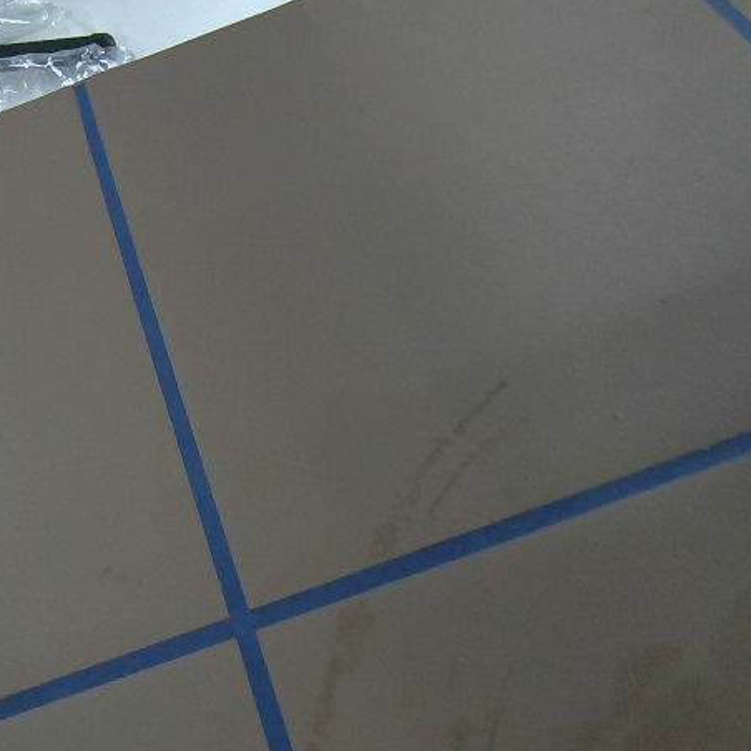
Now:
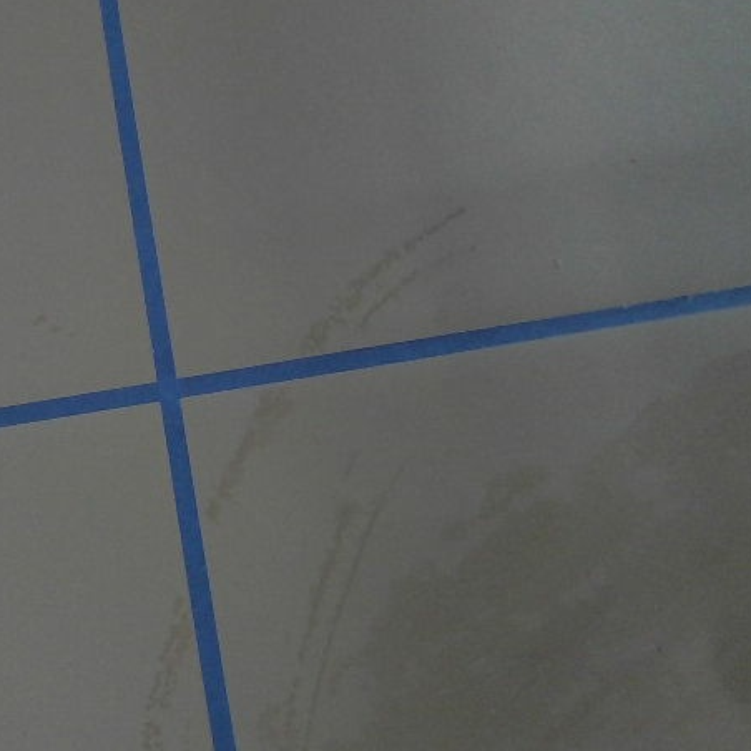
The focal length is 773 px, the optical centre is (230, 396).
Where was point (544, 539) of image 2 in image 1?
[696, 727]
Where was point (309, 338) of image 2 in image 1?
[377, 542]
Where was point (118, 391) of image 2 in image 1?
[192, 633]
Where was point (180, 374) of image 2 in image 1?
[251, 605]
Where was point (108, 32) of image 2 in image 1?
[138, 297]
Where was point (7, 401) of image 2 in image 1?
[82, 663]
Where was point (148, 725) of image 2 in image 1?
out of view
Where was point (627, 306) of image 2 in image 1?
[708, 447]
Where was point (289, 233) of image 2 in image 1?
[336, 442]
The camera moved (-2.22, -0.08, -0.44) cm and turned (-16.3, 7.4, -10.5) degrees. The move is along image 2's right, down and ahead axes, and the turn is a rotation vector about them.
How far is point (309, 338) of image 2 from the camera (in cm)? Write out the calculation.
Same point in image 1: (377, 542)
Lens distortion: small
With the camera's turn undone = (377, 542) rotated by (16.3, -7.4, 10.5) degrees = (266, 335)
Shift in x = 266 - 309 = -43 px
Pixels from centre = 266 - 230 = 36 px
Depth = (focal length · move right - pixels from centre · move ahead) / shift = (773 · (-2.22) - 36 · (-0.44)) / (-43) = (-1716.06 - (-15.84)) / (-43) = -1700.22 / (-43) = 39.5 cm
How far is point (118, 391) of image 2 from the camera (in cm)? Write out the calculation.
Same point in image 1: (192, 633)
Lens distortion: small
With the camera's turn undone = (192, 633) rotated by (16.3, -7.4, 10.5) degrees = (73, 389)
Shift in x = 73 - 118 = -45 px
Pixels from centre = 73 - 230 = -157 px
Depth = (focal length · move right - pixels from centre · move ahead) / shift = (773 · (-2.22) - (-157) · (-0.44)) / (-45) = (-1716.06 - 69.08) / (-45) = -1785.14 / (-45) = 39.7 cm
